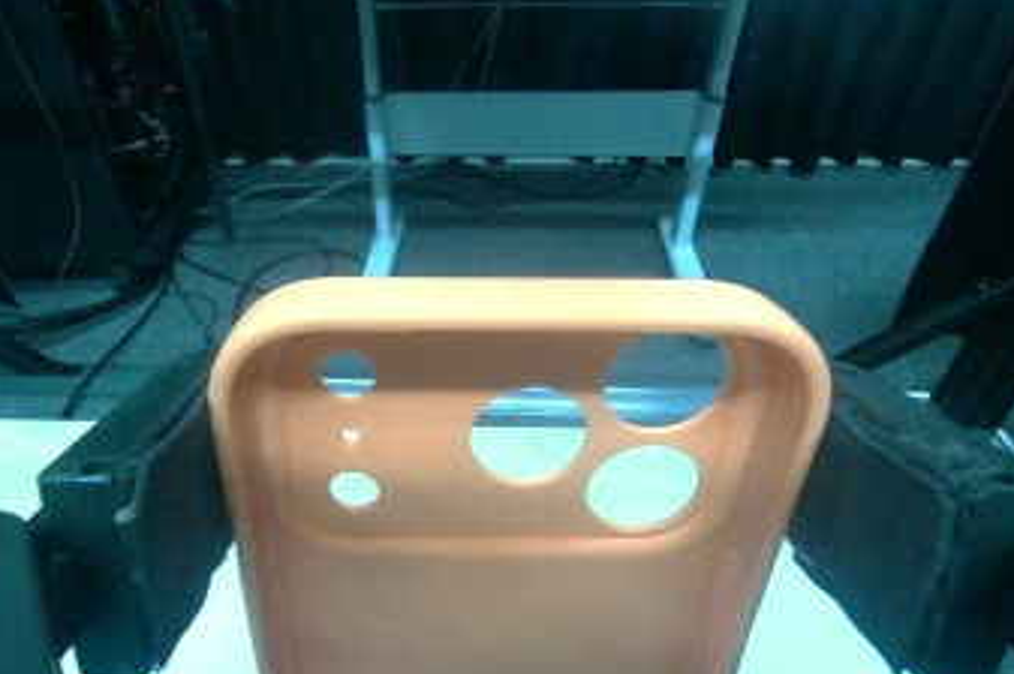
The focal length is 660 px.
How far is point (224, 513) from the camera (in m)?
0.086
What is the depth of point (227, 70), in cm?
194.9
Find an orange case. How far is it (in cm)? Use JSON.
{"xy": [461, 597], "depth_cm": 9.6}
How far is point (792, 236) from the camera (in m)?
1.757
